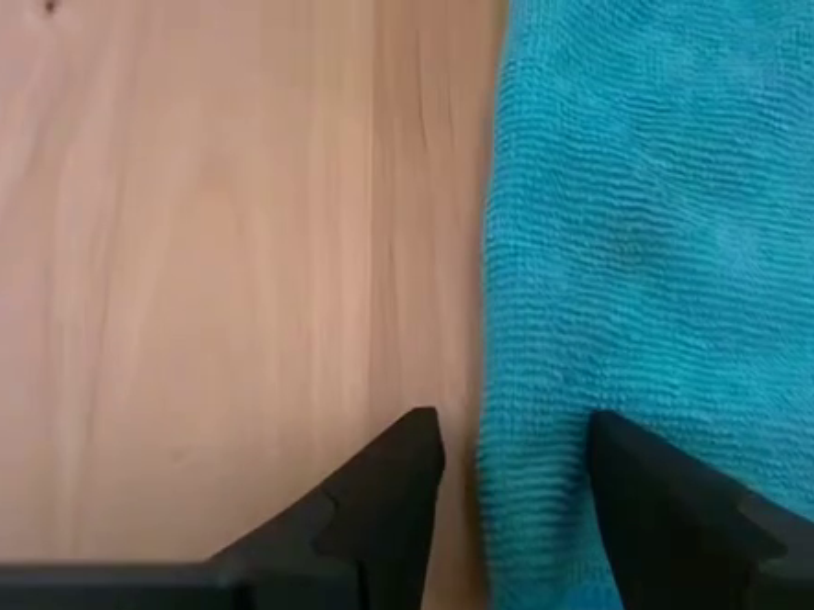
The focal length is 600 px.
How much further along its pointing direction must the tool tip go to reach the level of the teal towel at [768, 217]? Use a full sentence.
Measured along the approach axis, the fingertips are short of the teal towel at [768, 217] by 2.8 centimetres.

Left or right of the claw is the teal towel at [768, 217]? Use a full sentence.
From the hand's current position, the teal towel at [768, 217] is to the right.

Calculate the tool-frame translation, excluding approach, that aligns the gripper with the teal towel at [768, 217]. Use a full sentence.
The sideways and vertical offset from the gripper's axis to the teal towel at [768, 217] is 5.2 centimetres to the right and 3.4 centimetres up.

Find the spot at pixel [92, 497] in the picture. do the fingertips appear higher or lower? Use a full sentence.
In the picture, the fingertips appear higher than the spot at pixel [92, 497].

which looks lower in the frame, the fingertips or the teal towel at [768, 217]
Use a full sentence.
In the frame, the fingertips appear lower than the teal towel at [768, 217].

